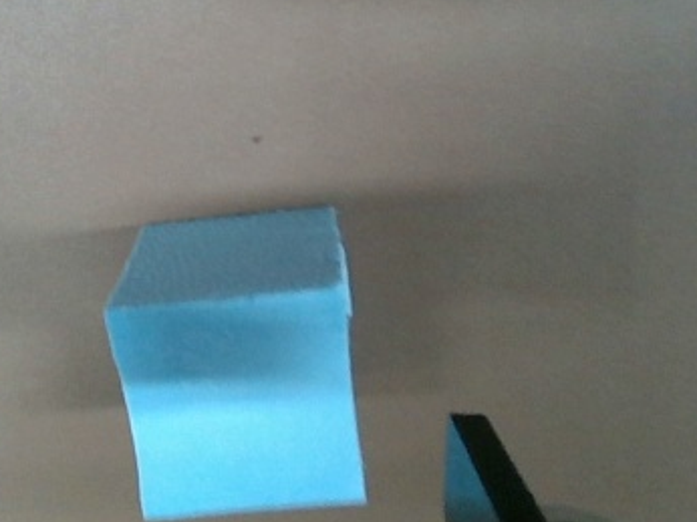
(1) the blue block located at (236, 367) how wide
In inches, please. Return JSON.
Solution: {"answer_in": 2.2}
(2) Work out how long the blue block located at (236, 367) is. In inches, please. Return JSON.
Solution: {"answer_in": 3.1}
